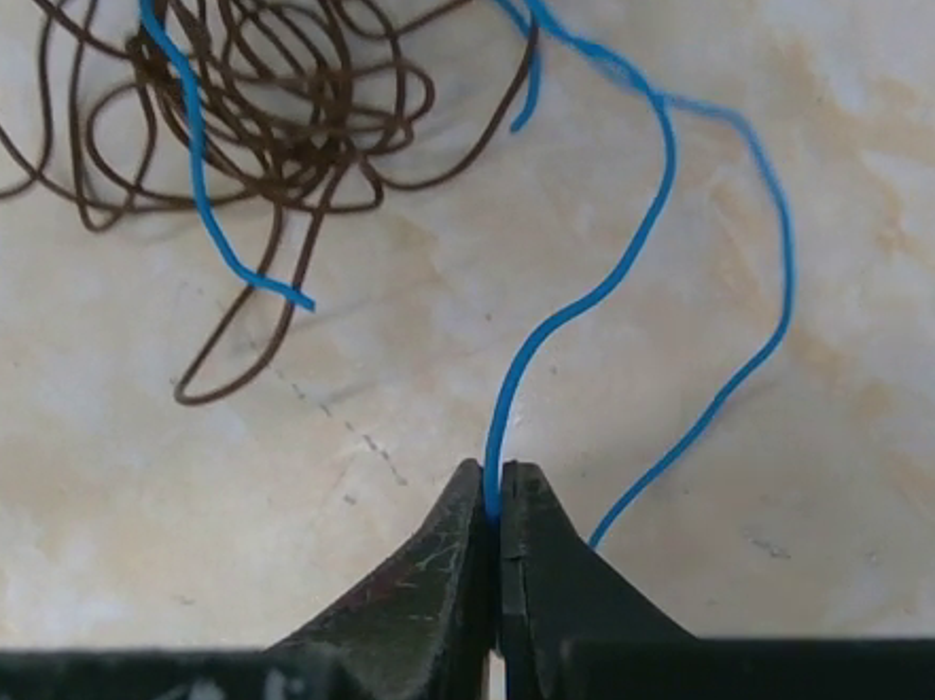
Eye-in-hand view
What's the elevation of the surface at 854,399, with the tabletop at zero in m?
0.000 meters
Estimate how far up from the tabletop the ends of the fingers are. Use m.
0.045 meters
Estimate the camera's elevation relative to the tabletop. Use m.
0.194 meters
